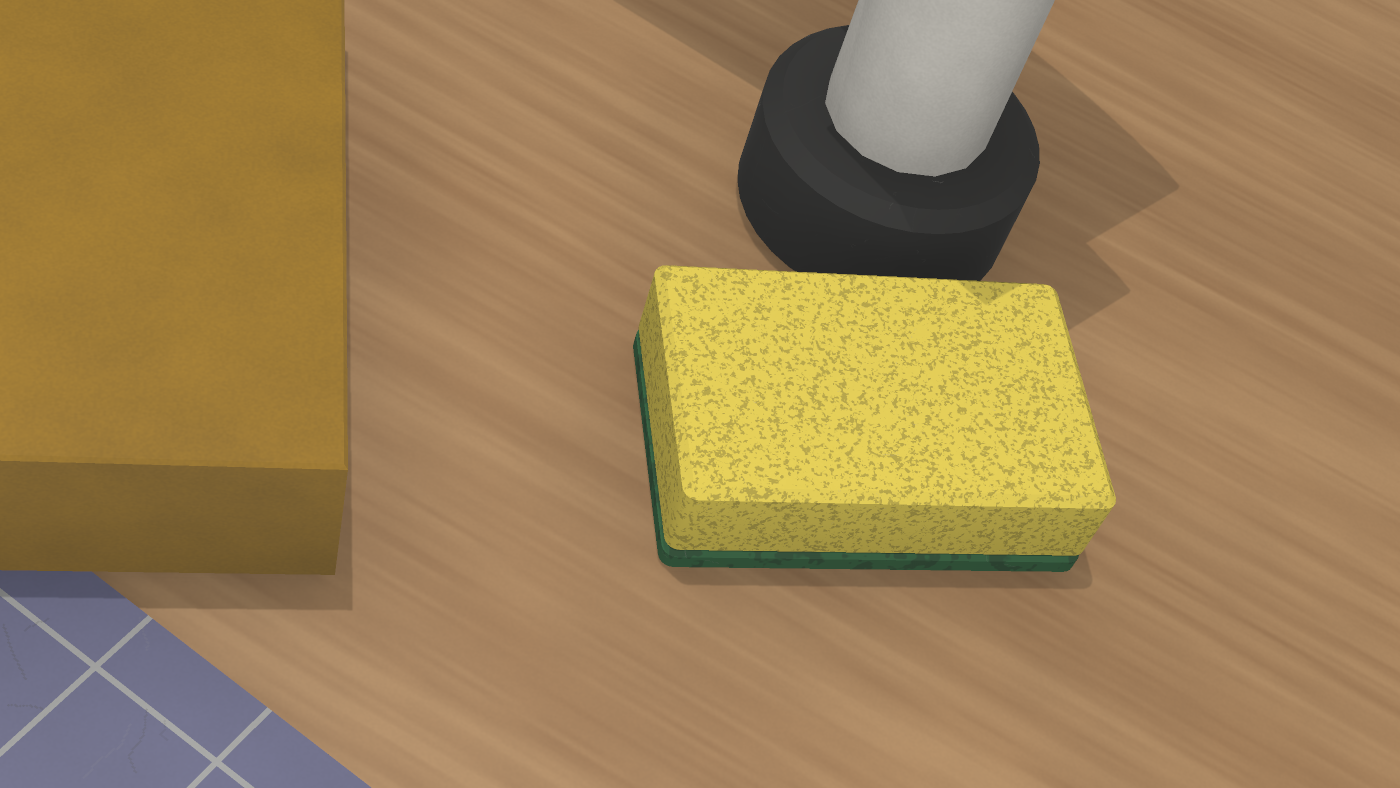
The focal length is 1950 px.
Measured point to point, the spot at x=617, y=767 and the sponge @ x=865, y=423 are 3.6 in apart.
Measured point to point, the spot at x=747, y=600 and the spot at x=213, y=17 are 6.8 in apart.
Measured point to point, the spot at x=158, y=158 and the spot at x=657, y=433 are 4.7 in apart.
